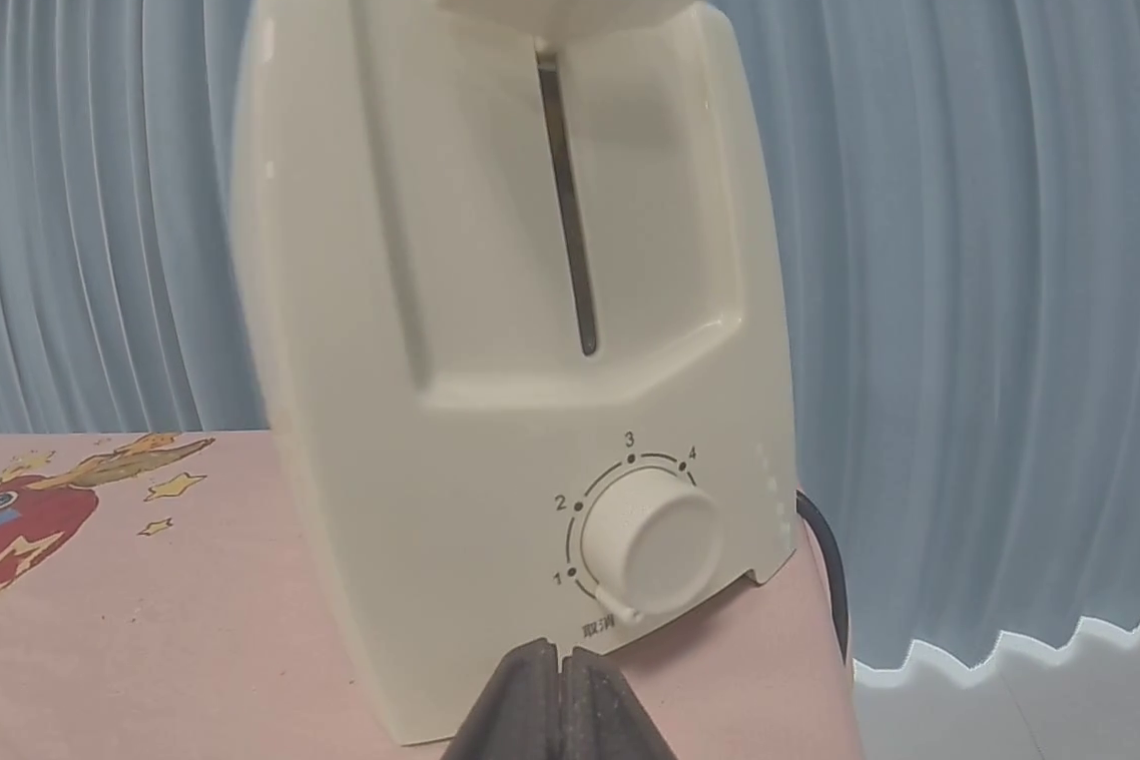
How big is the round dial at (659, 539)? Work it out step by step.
Physical size ≈ 3.0 cm
Edge pixels: (583, 559), (722, 524)
Size in pixels = √((722 - 583)² + (559 - 524)²) = 143 px
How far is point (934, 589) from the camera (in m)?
0.809
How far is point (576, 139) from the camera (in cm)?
9.7
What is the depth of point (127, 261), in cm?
98.9
